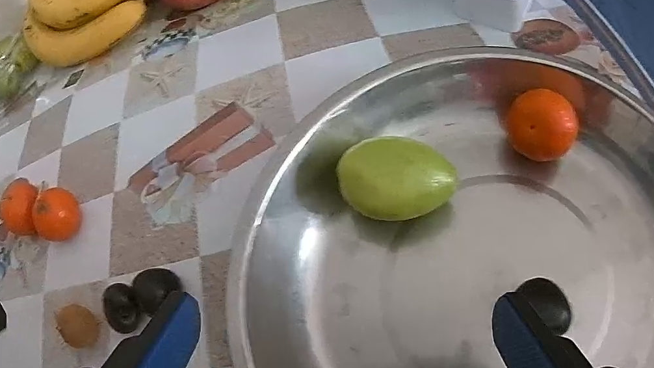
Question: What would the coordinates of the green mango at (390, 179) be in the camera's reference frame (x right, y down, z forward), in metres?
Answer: (0.020, -0.004, 0.170)

